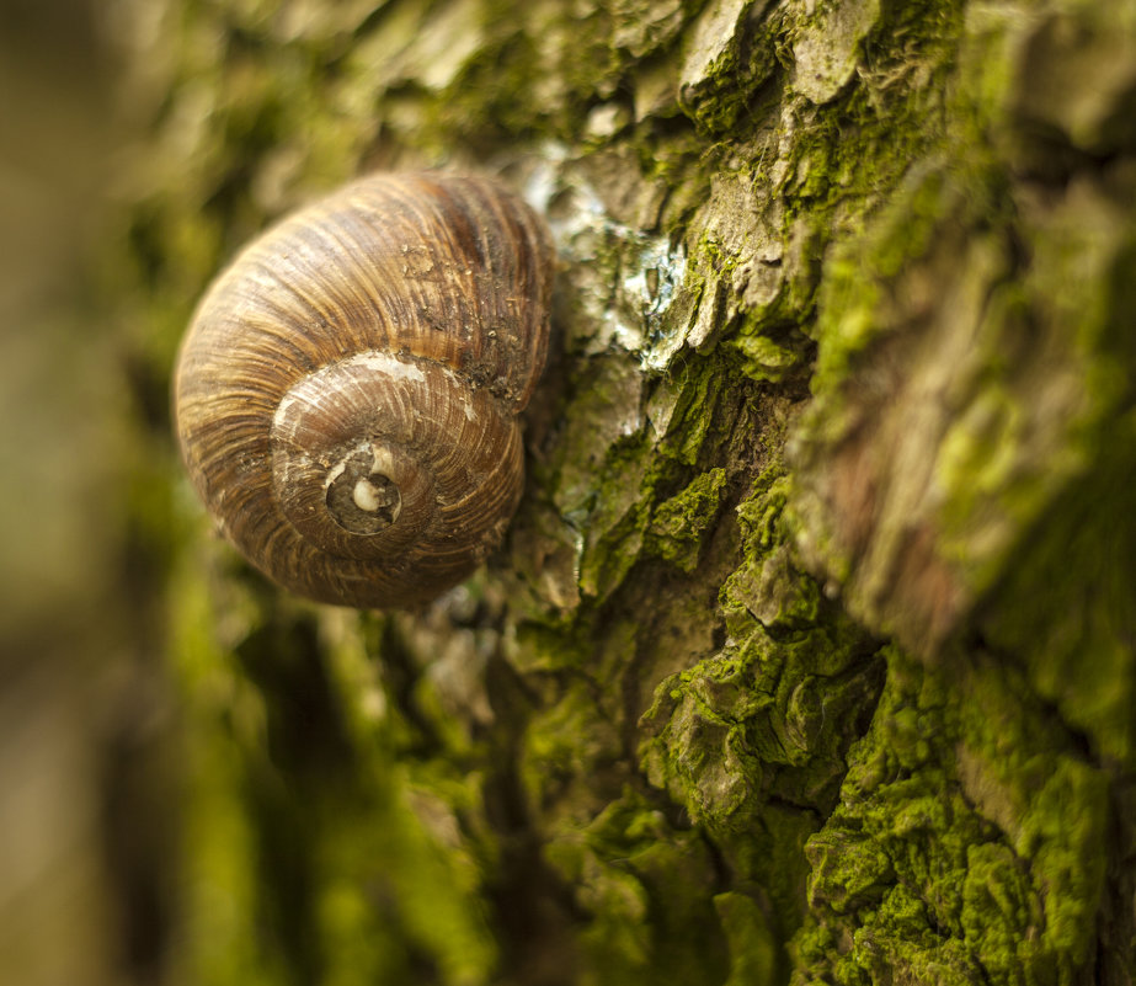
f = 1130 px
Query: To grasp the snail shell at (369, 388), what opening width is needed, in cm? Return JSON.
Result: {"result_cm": 3.6}
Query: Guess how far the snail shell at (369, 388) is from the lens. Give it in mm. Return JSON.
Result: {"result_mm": 89}
